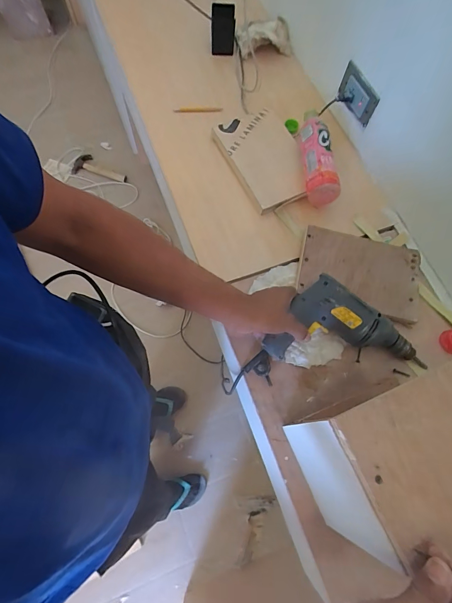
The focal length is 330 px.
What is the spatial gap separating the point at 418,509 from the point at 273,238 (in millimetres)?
485

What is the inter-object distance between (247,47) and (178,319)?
3.476 ft

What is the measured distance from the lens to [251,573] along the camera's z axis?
4.110 ft

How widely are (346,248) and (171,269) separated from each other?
0.378 metres

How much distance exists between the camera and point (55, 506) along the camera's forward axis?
0.769 ft

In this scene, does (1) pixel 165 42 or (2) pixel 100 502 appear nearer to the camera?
(2) pixel 100 502

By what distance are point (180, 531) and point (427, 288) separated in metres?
1.289

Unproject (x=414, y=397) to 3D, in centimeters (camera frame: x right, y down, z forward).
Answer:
(19.9, 10.2, 35.1)

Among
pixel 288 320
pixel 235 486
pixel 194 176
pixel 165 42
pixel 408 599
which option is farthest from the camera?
pixel 235 486

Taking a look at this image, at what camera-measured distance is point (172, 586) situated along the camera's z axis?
1254 mm

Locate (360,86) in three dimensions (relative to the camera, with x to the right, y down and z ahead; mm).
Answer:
(274, -435, 675)

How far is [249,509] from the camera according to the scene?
1.321 m

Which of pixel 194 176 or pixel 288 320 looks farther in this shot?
pixel 194 176

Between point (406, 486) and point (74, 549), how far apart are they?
0.297m

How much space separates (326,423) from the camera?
36.2cm

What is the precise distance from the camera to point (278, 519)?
1.304 meters

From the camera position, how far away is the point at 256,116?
762 mm

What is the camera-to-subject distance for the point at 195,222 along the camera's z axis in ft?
2.401

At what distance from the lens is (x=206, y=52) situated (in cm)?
91.9

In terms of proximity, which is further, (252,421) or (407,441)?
(252,421)

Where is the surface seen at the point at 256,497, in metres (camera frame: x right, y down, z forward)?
(0.121, 0.786, 1.334)

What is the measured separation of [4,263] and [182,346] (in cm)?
135.3

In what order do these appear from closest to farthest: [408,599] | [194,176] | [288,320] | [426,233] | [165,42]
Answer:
[408,599] → [288,320] → [194,176] → [426,233] → [165,42]
